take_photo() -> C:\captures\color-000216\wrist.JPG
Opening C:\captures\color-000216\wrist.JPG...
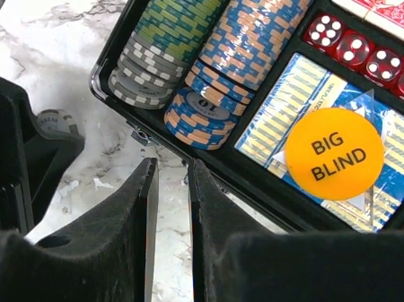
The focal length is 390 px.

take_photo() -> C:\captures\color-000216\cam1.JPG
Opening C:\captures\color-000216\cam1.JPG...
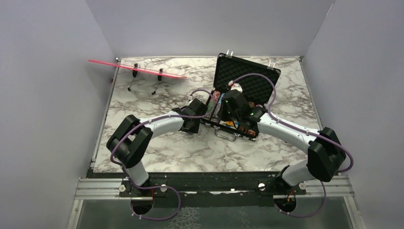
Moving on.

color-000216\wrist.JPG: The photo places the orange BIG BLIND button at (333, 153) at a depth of 20.2 cm.
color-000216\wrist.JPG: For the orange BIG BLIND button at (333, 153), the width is 4.8 cm.
